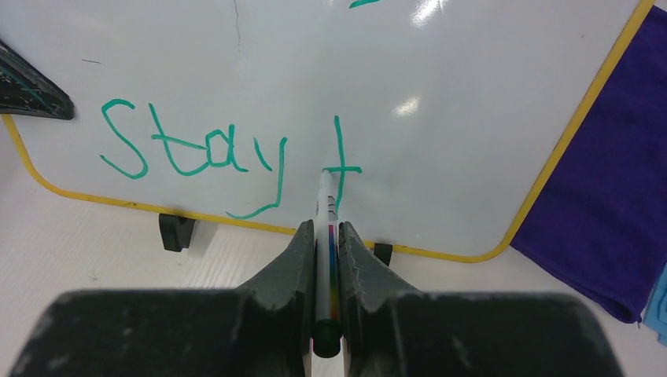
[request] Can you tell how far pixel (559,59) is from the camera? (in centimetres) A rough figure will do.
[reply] 17 cm
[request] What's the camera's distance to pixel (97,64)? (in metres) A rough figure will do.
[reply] 0.20 m
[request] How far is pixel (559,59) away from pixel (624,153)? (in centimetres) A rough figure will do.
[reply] 18 cm
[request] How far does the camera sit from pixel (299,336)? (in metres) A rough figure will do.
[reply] 0.07 m
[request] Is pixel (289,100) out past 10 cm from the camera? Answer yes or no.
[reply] Yes
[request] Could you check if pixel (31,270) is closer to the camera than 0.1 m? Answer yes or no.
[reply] No
